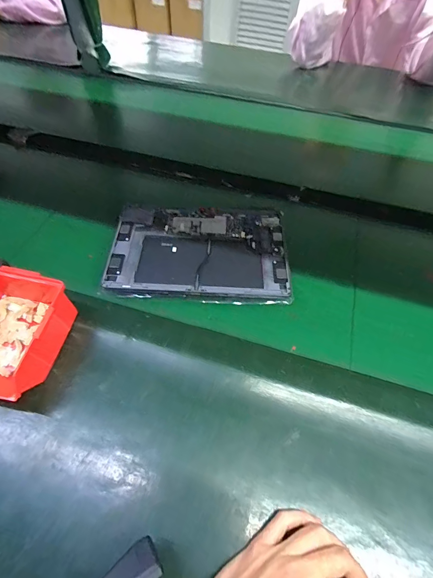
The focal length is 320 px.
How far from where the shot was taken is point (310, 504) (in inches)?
12.67

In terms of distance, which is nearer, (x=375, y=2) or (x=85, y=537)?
(x=85, y=537)

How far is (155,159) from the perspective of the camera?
65.6cm

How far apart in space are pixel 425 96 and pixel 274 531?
112.6 cm

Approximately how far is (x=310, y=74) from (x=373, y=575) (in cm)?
110.7

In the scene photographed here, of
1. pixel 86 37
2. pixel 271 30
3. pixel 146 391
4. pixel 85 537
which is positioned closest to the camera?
pixel 85 537

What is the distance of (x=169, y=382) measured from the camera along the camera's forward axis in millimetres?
379

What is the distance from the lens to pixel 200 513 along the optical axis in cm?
31.6

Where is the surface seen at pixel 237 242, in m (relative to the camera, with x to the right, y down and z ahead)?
(0.032, -0.070, 0.489)

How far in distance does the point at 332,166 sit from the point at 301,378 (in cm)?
98.9

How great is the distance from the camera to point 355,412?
0.367 meters

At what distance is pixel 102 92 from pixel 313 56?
0.597 meters

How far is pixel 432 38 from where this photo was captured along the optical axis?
78.8cm

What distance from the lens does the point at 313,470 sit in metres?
0.338

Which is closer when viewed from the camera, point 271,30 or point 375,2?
point 375,2

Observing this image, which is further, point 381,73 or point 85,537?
point 381,73

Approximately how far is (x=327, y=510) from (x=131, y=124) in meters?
1.088

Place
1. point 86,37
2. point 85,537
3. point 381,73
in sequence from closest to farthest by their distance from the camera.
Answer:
point 85,537
point 86,37
point 381,73

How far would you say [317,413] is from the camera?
36.6 cm

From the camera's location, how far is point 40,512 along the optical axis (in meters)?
0.308

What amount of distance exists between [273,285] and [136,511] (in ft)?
0.980

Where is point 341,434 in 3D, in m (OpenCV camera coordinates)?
(0.137, 0.159, 0.355)

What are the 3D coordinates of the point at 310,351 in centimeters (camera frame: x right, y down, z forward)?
(12.0, 8.0, 41.5)
